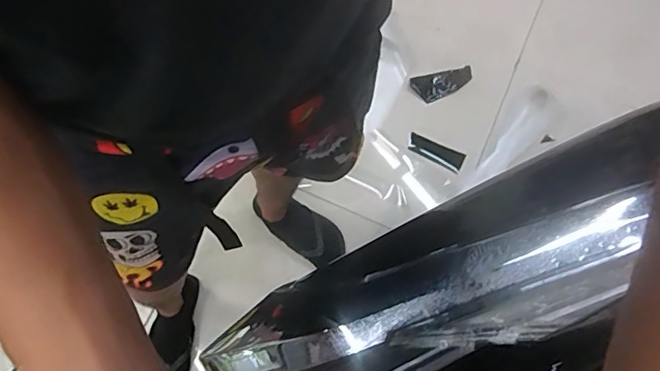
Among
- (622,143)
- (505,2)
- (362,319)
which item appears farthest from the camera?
(505,2)

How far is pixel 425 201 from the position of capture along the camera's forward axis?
4.622 feet

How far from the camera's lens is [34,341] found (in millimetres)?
256

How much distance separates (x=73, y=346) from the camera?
25.4 cm

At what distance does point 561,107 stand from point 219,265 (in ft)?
3.38

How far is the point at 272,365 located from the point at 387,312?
126 mm

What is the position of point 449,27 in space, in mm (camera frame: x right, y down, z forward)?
(349, -461, 1530)

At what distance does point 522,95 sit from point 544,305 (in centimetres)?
123.7

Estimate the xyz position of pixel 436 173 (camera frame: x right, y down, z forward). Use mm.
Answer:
(291, -34, 1437)

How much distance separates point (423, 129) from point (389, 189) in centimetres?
20.2

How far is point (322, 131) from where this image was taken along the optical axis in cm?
61.3

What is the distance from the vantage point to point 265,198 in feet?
4.00

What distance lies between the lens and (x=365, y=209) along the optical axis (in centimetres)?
137.4

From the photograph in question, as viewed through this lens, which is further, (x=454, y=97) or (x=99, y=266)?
(x=454, y=97)

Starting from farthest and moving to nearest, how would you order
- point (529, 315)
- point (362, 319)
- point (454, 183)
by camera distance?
point (454, 183), point (362, 319), point (529, 315)

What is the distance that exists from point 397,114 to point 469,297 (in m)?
1.13

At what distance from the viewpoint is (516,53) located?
1.54 meters

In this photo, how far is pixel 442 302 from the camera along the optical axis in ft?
1.26

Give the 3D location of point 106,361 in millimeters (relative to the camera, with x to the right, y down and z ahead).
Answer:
(-109, 86, 255)

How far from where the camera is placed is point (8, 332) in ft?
0.86

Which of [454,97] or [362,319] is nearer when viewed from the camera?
[362,319]

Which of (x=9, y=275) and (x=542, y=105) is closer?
(x=9, y=275)

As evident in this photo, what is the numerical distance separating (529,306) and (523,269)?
0.04 m
